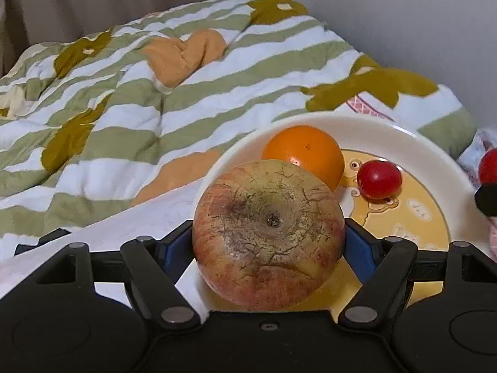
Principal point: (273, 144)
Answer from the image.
so where's the big wrinkled brownish apple relative to the camera? x, y, z please, in cm, axes x forward, y right, z down.
Answer:
(11.8, 0.0, 2.8)
